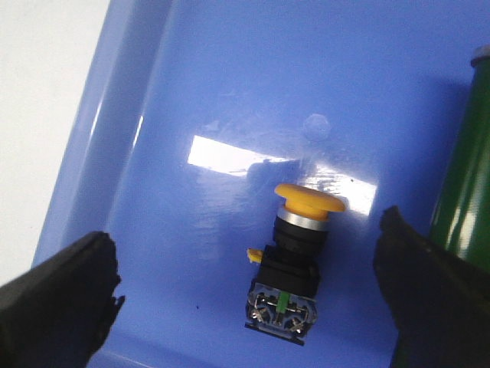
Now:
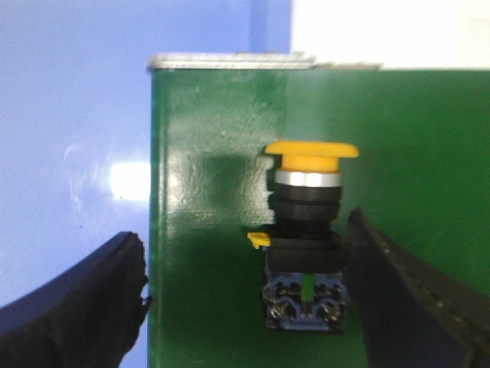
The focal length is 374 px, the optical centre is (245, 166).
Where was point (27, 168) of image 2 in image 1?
[265, 121]
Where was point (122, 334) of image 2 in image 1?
on the gripper
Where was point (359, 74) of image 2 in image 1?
out of view
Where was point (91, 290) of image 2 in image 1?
on the gripper
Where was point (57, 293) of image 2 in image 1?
on the gripper
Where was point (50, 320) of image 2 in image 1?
on the gripper
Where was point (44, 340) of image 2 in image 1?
on the gripper
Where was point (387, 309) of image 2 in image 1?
on the gripper
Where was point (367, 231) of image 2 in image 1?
on the gripper
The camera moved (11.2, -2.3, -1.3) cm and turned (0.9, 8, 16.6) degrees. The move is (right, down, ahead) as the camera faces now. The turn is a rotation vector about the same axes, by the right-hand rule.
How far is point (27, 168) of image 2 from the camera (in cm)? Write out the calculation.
In image 1: (265, 121)
Lens distortion: small
Without the rotation = (265, 121) rotated by (-0.9, -8, -16.6) degrees = (201, 130)
Shift in x = 201 - 27 = 174 px
Pixels from centre = 201 - 245 = -44 px
Depth = (focal length * move right - pixels from centre * move ahead) / shift = (374 * 11.2 - (-44) * (-1.3)) / 174 = (4188.8 - 57.2) / 174 = 4131.6 / 174 = 23.7 cm
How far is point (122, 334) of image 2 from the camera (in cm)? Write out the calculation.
In image 1: it moves with the camera, so can't triangulate
Estimated depth ≈ 10.4 cm
